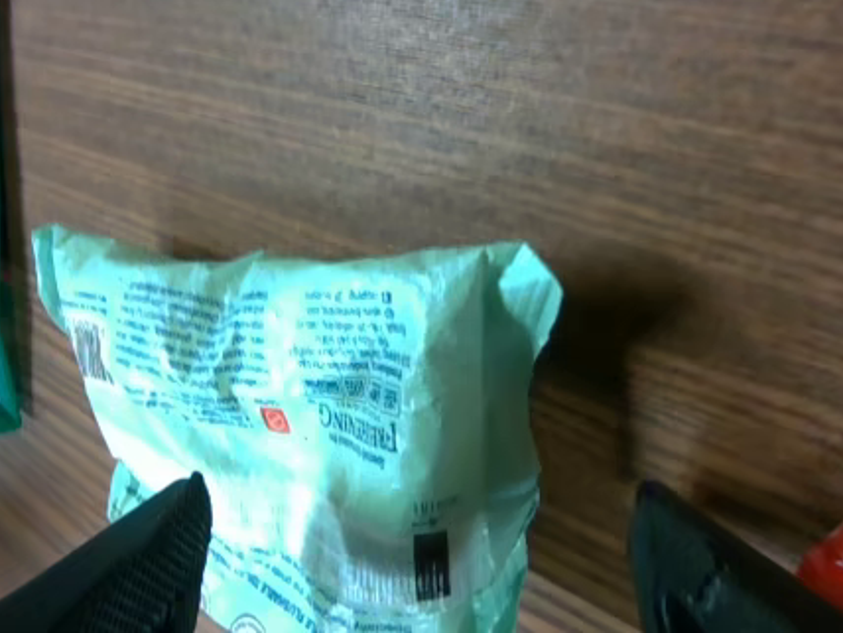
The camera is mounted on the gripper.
Q1. Gripper should approach the pale green packet. Up or down in the image?
A1. up

Q2. Name the horizontal side of the pale green packet, as seen in the picture, where the gripper is.
A2. right

